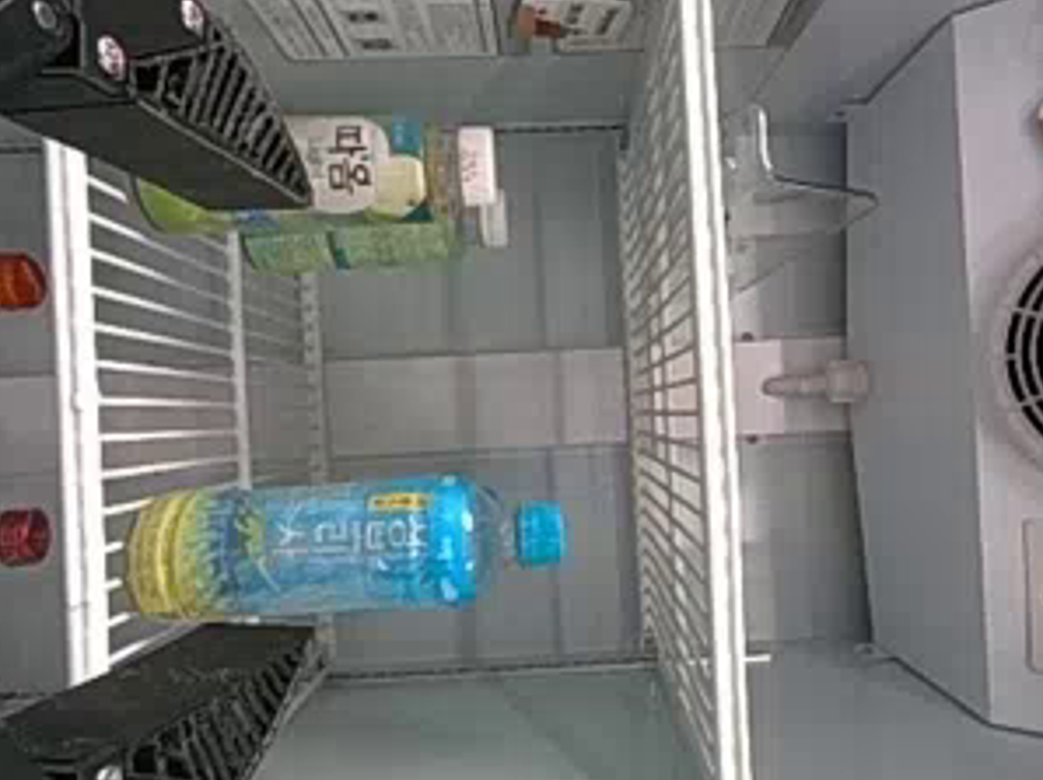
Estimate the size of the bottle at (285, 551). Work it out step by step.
Real span ≈ 20.8 cm
Opposite edges: (126, 561), (562, 534)
Span in the image = √((562 - 126)² + (561 - 534)²) = 437 px
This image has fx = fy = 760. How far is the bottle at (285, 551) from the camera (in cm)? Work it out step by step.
Distance from the camera = focal length · real span / span in the image = 760 · 20.8 / 437 = 36.2 cm
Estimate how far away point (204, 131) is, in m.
0.148
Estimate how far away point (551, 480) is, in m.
0.695
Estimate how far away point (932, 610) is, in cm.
55.8
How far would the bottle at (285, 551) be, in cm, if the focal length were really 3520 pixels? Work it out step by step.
Distance from the camera = focal length · real span / span in the image = 3520 · 20.8 / 437 = 167.5 cm
